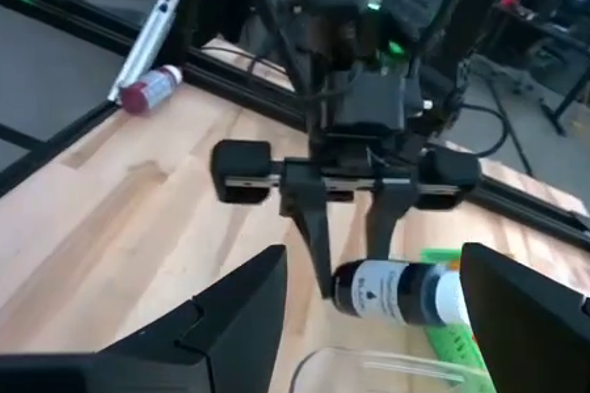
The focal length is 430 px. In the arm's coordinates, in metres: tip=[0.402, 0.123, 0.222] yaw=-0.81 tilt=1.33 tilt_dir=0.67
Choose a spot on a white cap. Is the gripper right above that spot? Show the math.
White cap: pixel (452, 309)
Where the gripper would land: below the image
Offset right in the image: about 0.080 m
Offset up in the image: about 0.073 m
Image right, in the arm's axes = (cos(yaw), sin(yaw)) = (cos(-0.81), sin(-0.81)) = (0.689, -0.724)
Image up, in the arm's axes = (-sin(yaw), cos(yaw)) = (0.724, 0.689)
Move = offset right * image right + offset up * image up = 0.080 * (0.689, -0.724) + 0.073 * (0.724, 0.689) = (0.108, -0.008) m
Goal = tip + move = (0.402, 0.123) + (0.108, -0.008) = (0.510, 0.115) m
Length of the move = sqrt(0.108^2 + (-0.008)^2) = 0.108 m
Lined up (within 0.02 m)? 0.108 >= 0.02, so no
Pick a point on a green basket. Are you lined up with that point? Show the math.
Green basket: pixel (452, 339)
Where the gripper would land: below the image
Offset right in the image: about 0.164 m
Offset up in the image: about 0.158 m
Image right, in the arm's axes = (cos(yaw), sin(yaw)) = (cos(-0.81), sin(-0.81)) = (0.689, -0.724)
Image up, in the arm's axes = (-sin(yaw), cos(yaw)) = (0.724, 0.689)
Move = offset right * image right + offset up * image up = 0.164 * (0.689, -0.724) + 0.158 * (0.724, 0.689) = (0.227, -0.010) m
Goal = tip + move = (0.402, 0.123) + (0.227, -0.010) = (0.629, 0.113) m
Length of the move = sqrt(0.227^2 + (-0.010)^2) = 0.227 m
Lined up (within 0.02 m)? 0.227 >= 0.02, so no
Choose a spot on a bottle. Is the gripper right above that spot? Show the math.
Bottle: pixel (388, 290)
Where the gripper would land: below the image
Offset right in the image: about 0.051 m
Offset up in the image: about 0.092 m
Image right, in the arm's axes = (cos(yaw), sin(yaw)) = (cos(-0.81), sin(-0.81)) = (0.689, -0.724)
Image up, in the arm's axes = (-sin(yaw), cos(yaw)) = (0.724, 0.689)
Move = offset right * image right + offset up * image up = 0.051 * (0.689, -0.724) + 0.092 * (0.724, 0.689) = (0.102, 0.026) m
Goal = tip + move = (0.402, 0.123) + (0.102, 0.026) = (0.504, 0.149) m
Length of the move = sqrt(0.102^2 + 0.026^2) = 0.105 m
Lined up (within 0.02 m)? 0.105 >= 0.02, so no
